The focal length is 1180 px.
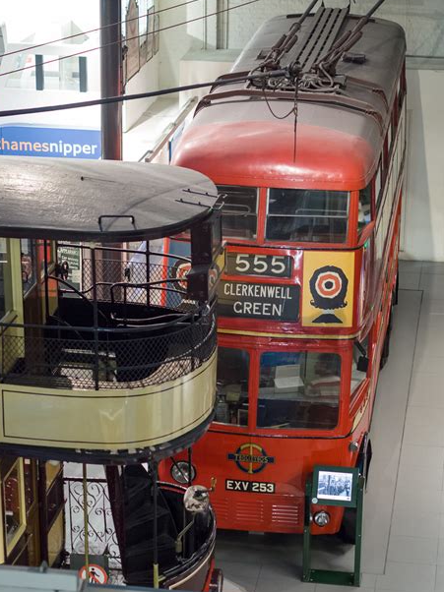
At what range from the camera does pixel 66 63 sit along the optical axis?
1597 centimetres

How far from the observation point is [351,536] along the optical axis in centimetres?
1160

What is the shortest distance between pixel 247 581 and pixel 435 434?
12.3ft

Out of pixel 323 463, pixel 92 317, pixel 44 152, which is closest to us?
pixel 92 317

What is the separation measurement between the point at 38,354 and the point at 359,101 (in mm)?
5143

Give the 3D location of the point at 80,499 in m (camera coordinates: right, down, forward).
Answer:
(-1.43, 2.05, 11.95)

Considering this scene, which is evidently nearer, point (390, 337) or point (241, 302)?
point (241, 302)

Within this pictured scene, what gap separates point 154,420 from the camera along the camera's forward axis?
7.78m

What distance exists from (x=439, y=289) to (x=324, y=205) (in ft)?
28.3

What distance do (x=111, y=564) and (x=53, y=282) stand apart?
2643 mm

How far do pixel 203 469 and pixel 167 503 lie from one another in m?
0.90

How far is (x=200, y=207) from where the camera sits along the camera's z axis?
312 inches

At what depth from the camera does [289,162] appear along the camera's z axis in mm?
10335

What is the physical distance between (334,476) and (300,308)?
5.19ft

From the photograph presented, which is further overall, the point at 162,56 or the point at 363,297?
the point at 162,56

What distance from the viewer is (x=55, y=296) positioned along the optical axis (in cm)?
925

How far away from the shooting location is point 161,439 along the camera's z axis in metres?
7.86

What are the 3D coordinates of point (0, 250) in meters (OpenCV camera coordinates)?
(-1.49, -0.31, 7.96)

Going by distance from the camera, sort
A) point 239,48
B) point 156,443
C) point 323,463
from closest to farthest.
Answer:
1. point 156,443
2. point 323,463
3. point 239,48

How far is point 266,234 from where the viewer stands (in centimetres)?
1036

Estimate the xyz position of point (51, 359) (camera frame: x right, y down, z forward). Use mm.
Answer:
(-1223, 456, 8508)

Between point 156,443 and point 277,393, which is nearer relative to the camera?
point 156,443

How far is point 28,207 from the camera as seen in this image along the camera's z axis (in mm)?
7522
